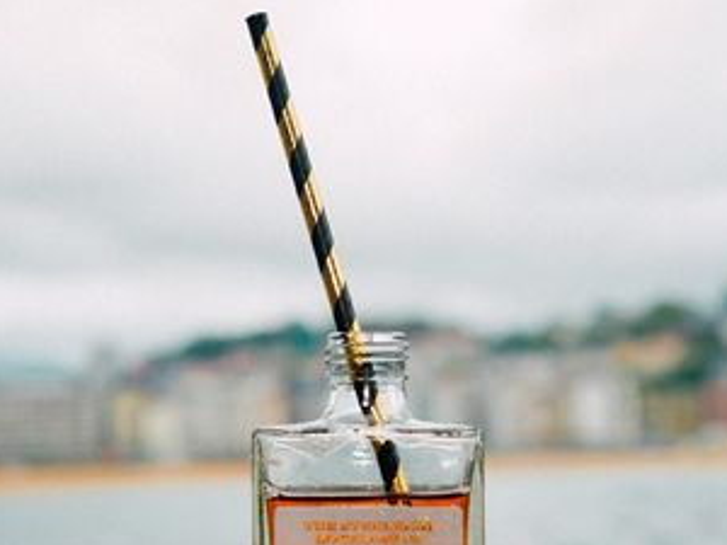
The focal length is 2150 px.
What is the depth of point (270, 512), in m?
0.584
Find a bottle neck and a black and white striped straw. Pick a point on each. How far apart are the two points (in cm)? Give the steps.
Bottle neck: pixel (367, 379), depth ≈ 59.5 cm
Black and white striped straw: pixel (325, 250), depth ≈ 60.7 cm
Gap in the image plane ≈ 3.8 cm
Depth gap = 60.7 - 59.5 = 1.2 cm
Straight-line distance = √(gap in the image plane² + depth gap²) = √(3.8² + 1.2²) = 4.0 cm
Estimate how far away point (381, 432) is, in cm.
58.5
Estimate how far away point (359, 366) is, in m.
0.593
